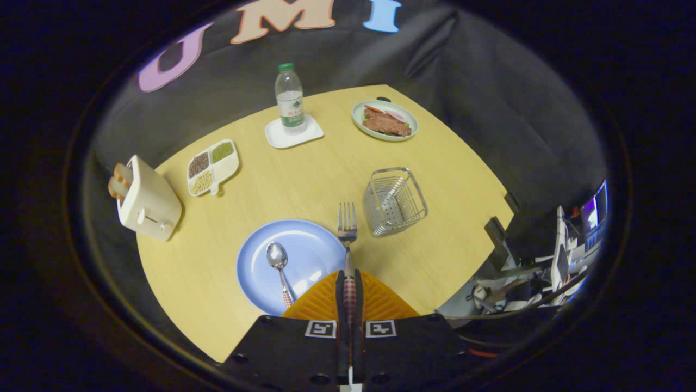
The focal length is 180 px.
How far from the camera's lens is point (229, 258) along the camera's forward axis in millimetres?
271

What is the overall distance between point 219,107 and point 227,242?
1.745 ft

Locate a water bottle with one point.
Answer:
(289, 97)

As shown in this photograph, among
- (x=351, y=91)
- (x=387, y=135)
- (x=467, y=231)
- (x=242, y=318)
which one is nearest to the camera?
(x=242, y=318)

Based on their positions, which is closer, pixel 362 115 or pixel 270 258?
pixel 270 258

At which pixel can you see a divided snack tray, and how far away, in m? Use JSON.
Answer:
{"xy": [213, 166], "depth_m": 0.333}

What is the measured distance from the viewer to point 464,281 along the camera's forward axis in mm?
301

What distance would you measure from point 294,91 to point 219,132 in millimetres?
320

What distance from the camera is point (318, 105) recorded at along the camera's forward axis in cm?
50.6

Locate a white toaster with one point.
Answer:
(147, 200)

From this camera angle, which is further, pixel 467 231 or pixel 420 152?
pixel 420 152

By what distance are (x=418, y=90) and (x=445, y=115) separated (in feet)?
0.784

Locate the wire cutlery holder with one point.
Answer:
[394,201]

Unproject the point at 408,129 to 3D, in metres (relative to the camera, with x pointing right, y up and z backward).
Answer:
(0.154, 0.233, -0.430)

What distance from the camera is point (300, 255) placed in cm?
29.3

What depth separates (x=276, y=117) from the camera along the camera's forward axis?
456 millimetres

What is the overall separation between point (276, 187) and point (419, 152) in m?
0.382

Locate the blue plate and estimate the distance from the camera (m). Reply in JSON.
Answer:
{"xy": [310, 245], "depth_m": 0.302}

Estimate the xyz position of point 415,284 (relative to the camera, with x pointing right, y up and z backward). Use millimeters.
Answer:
(123, -179, -295)

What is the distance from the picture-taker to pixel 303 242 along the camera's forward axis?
11.89 inches

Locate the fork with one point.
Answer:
[346,226]

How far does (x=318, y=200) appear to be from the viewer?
0.354 meters

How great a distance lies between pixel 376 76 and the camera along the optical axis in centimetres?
60.7
